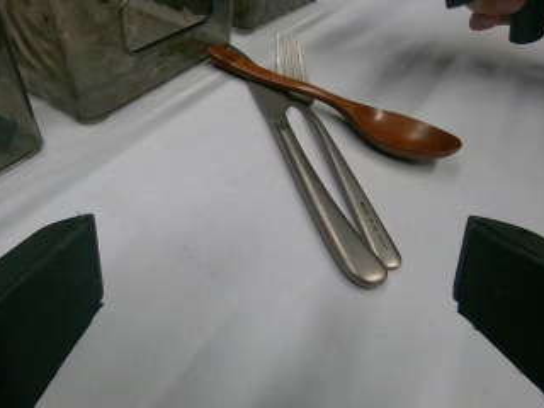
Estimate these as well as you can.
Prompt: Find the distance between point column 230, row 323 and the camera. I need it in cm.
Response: That's 14 cm.

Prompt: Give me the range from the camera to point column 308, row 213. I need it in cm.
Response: 19 cm or so.

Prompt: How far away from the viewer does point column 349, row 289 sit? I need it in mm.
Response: Roughly 164 mm from the viewpoint.

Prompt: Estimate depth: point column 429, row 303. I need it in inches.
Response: Its depth is about 7 in.

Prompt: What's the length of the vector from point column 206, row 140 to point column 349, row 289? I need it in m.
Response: The distance is about 0.12 m.

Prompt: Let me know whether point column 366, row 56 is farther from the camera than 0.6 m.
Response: Nope.

